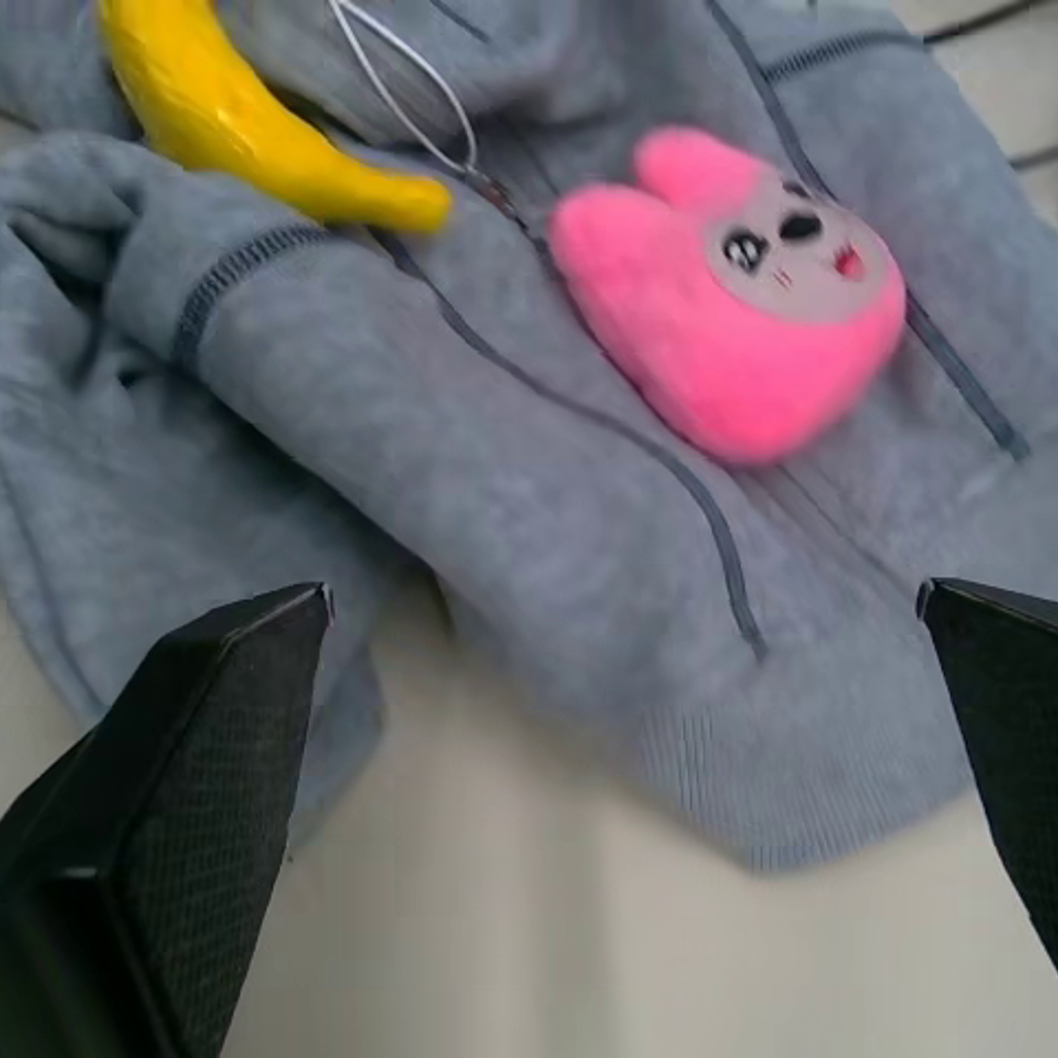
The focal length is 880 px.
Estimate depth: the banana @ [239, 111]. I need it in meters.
0.214m, roughly.
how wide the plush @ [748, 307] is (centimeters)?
It measures about 9.2cm.
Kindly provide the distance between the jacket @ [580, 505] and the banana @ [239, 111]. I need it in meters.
approx 0.132m
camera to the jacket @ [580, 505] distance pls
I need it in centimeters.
18.0cm.
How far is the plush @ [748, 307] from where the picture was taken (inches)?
Roughly 8.6in.
